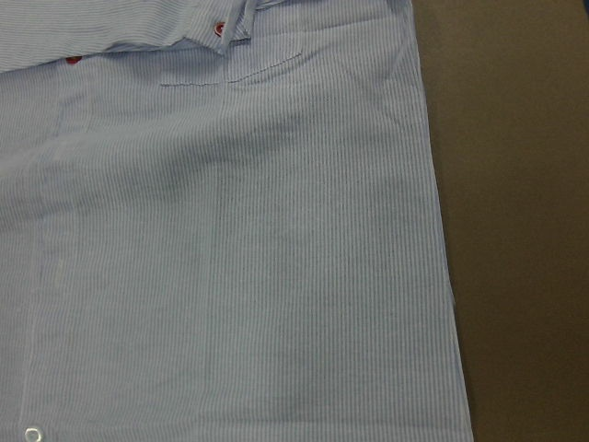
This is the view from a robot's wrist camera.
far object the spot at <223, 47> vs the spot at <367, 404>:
the spot at <223, 47>
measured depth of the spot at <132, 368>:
0.28 metres
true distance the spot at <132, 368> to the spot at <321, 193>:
0.17 metres
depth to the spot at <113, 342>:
0.29 metres
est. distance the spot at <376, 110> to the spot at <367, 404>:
0.19 metres
